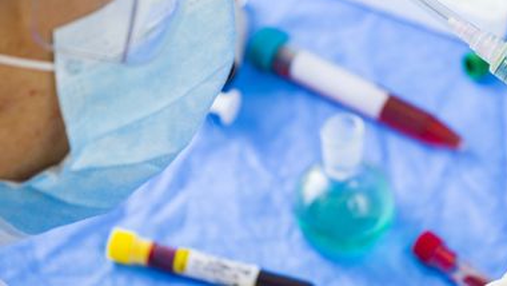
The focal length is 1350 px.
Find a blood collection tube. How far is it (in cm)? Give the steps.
Location: (347, 87)
Opposite edges: (251, 42), (462, 146)
Size in the image = sqrt((462 - 251)^2 + (146 - 42)^2) = 235 px
Real size: about 11.1 cm
Depth = focal length * real size / size in the image = 1350 * 11.1 / 235 = 63.8 cm
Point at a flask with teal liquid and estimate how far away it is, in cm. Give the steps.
Location: (343, 193)
Opposite edges: (343, 114), (344, 255)
Size in the image = sqrt((344 - 343)^2 + (255 - 114)^2) = 141 px
Real size: about 6.1 cm
Depth = focal length * real size / size in the image = 1350 * 6.1 / 141 = 58.4 cm
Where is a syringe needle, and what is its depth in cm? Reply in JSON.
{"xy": [435, 8], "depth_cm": 48.5}
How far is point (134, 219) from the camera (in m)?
0.59
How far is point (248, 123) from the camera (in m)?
0.63
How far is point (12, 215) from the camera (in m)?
0.49
